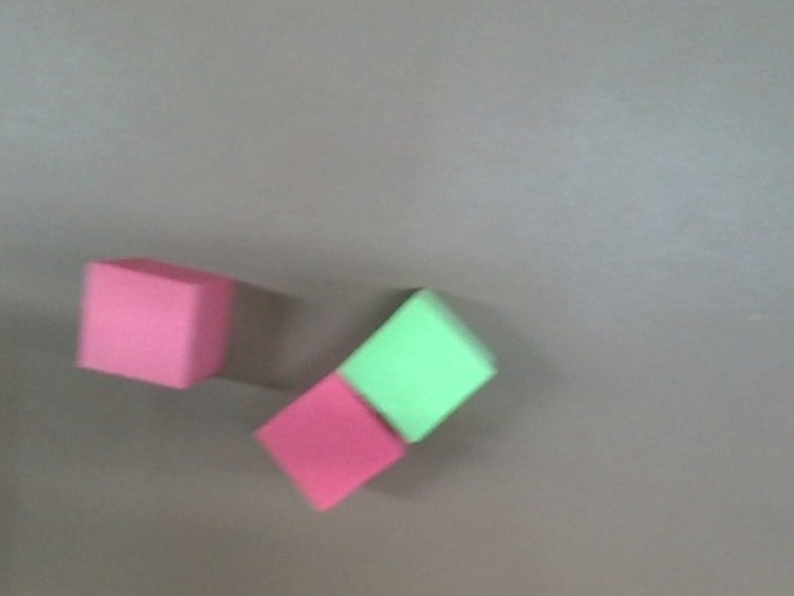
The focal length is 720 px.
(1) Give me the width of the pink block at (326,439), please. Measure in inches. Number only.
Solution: 2.4
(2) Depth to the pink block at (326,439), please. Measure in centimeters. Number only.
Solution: 39.3
